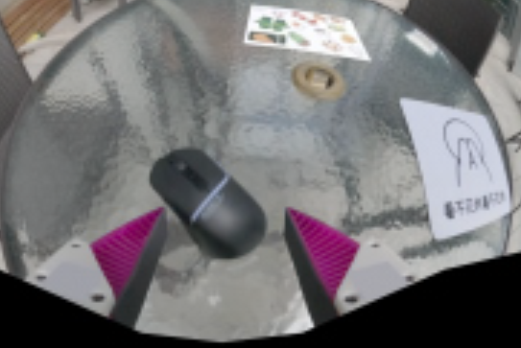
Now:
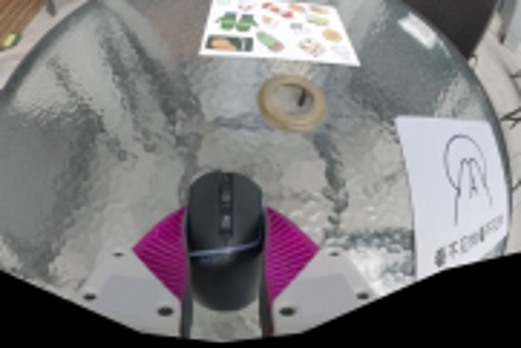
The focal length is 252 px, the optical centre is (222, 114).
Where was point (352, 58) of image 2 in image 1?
[364, 56]
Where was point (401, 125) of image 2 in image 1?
[406, 105]
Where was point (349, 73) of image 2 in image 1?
[362, 66]
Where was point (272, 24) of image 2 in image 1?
[300, 27]
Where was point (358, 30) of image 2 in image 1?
[370, 38]
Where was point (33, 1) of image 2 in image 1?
[59, 4]
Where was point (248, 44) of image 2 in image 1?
[282, 40]
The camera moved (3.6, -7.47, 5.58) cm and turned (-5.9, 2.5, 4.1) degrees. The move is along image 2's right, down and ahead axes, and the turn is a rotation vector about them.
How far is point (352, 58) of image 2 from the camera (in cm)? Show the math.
Match in image 1: (364, 56)
Lens distortion: too large to triangulate
Depth by eye ≈ 31.2 cm
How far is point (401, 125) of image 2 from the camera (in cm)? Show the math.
Match in image 1: (406, 105)
Lens distortion: too large to triangulate
Depth by eye ≈ 24.5 cm
